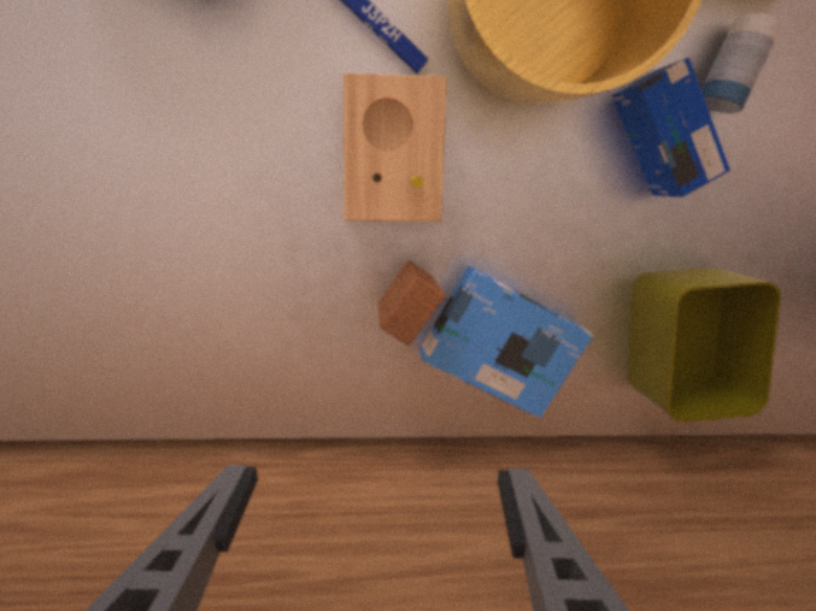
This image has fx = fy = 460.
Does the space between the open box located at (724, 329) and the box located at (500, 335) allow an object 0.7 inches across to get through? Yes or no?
Yes
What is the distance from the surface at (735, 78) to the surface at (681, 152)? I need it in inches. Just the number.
2.1
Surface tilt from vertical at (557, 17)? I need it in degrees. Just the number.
90
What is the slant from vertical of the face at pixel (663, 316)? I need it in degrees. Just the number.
0
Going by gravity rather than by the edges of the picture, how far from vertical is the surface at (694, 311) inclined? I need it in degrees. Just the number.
90
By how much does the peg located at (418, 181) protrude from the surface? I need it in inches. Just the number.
0.6
